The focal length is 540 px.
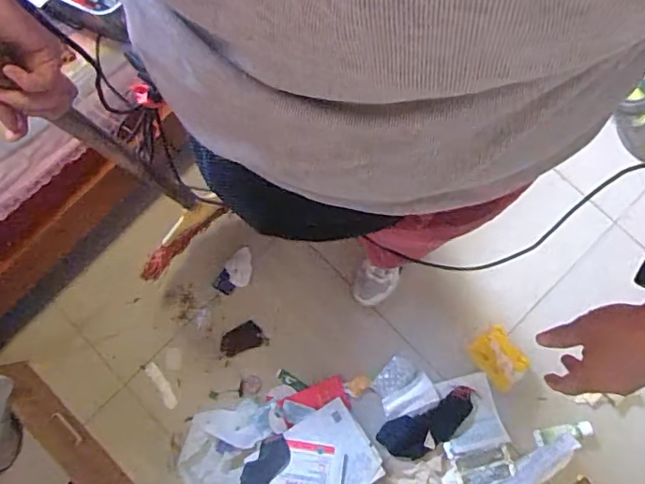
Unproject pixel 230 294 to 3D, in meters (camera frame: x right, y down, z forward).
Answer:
(-0.247, 0.142, 1.432)

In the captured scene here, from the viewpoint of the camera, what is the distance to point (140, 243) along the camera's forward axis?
56.95 inches

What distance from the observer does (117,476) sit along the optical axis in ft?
4.41

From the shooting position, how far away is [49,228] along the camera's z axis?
121.8 cm

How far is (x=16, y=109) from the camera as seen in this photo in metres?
0.43

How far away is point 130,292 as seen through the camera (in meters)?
1.43

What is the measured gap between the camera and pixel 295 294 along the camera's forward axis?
4.720 feet

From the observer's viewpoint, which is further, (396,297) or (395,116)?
(396,297)

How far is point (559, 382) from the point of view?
1.615 ft

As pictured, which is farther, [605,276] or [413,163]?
[605,276]

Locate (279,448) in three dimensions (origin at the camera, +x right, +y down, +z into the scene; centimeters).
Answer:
(-10.5, 50.7, 131.4)

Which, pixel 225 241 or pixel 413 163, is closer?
pixel 413 163

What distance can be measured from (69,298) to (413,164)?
4.551 ft

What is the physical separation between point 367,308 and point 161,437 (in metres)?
0.62

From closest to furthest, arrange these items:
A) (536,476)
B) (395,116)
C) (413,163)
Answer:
(395,116) < (413,163) < (536,476)

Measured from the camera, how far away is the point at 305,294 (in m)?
1.44

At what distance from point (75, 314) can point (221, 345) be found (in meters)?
0.40

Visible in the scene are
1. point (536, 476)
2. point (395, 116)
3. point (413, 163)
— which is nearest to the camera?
point (395, 116)

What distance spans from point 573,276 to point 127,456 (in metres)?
1.21

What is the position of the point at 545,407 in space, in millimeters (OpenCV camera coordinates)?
(546, 406, 1315)

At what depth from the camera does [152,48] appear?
29.7 centimetres

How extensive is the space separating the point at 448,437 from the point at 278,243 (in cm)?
65.5

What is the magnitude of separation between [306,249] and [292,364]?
0.30 m
